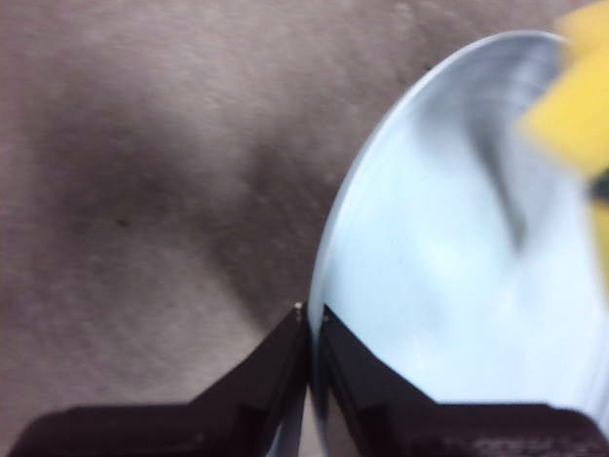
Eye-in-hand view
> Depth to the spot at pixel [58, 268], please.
Estimated at 220 mm.
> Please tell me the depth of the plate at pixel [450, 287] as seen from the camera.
About 173 mm.
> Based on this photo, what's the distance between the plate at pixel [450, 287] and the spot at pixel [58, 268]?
Estimated: 184 mm.
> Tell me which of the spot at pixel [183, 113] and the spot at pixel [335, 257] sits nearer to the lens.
Pretty sure it's the spot at pixel [335, 257].
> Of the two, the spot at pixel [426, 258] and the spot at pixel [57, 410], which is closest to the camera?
the spot at pixel [426, 258]
